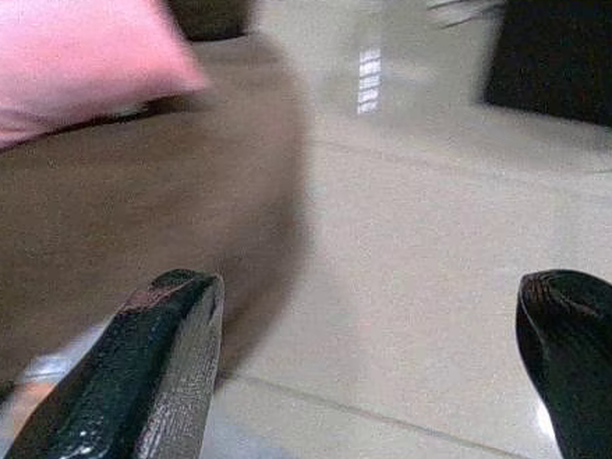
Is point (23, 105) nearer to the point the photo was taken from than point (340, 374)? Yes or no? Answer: Yes
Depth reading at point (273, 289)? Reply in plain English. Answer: About 0.860 metres from the camera.
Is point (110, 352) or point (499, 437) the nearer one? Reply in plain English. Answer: It looks like point (110, 352) is nearer.
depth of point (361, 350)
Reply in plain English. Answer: I'd estimate 0.899 metres.
